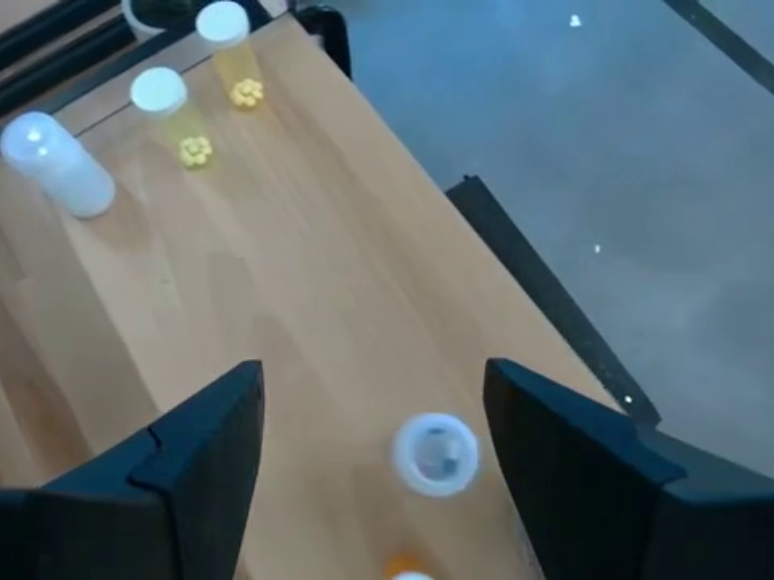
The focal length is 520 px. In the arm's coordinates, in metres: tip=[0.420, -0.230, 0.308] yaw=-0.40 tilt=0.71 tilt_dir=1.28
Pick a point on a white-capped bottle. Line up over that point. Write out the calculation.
White-capped bottle: at (436, 450)
Going straight down, the gripper lands at: (385, 438)
Gap right in the image: about 0.019 m
Gap up in the image: about -0.009 m
Image right, in the arm's axes = (cos(yaw), sin(yaw)) = (cos(-0.40), sin(-0.40)) = (0.921, -0.389)
Image up, in the arm's axes = (-sin(yaw), cos(yaw)) = (0.389, 0.921)
Move = gap right * image right + gap up * image up = 0.019 * (0.921, -0.389) + (-0.009) * (0.389, 0.921) = (0.014, -0.016) m
Goal = tip + move = (0.420, -0.230) + (0.014, -0.016) = (0.434, -0.246) m
Length of the move = sqrt(0.014^2 + (-0.016)^2) = 0.021 m
Already lined up (within 0.02 m)? 0.021 >= 0.02, so no
